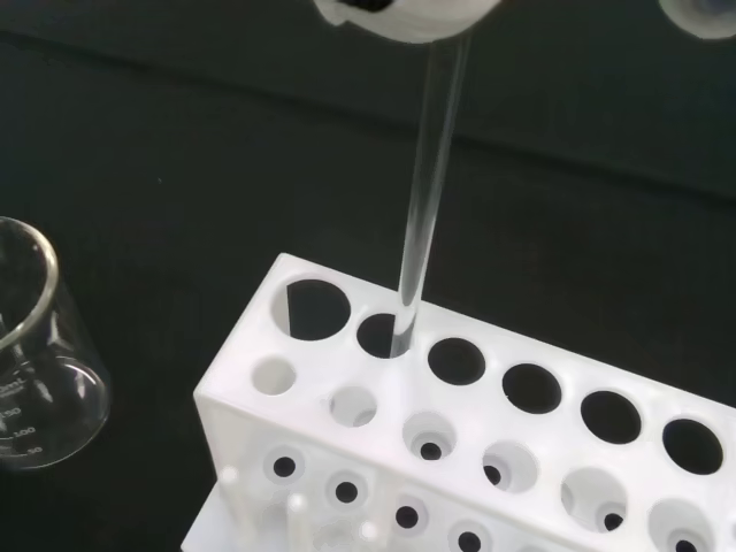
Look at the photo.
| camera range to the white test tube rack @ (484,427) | 9.6 in |
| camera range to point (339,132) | 18.2 in |
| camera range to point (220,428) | 9.5 in |
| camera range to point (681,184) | 17.8 in |
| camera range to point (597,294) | 15.5 in |
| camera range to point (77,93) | 18.4 in |
